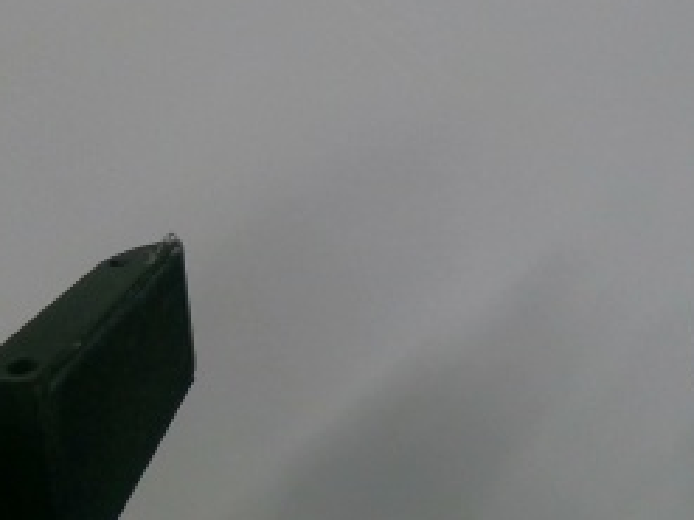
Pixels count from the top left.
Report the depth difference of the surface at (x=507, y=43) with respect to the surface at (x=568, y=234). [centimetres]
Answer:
approximately 4.2 centimetres
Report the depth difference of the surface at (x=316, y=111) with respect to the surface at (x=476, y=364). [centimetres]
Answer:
approximately 5.4 centimetres
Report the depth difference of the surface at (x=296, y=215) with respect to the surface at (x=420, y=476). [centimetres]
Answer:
approximately 4.4 centimetres
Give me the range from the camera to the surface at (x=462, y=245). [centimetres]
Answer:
approximately 16.5 centimetres
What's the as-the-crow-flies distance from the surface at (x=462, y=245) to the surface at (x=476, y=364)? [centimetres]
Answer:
approximately 3.4 centimetres
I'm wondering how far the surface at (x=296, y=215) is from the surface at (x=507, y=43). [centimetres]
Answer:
approximately 9.5 centimetres
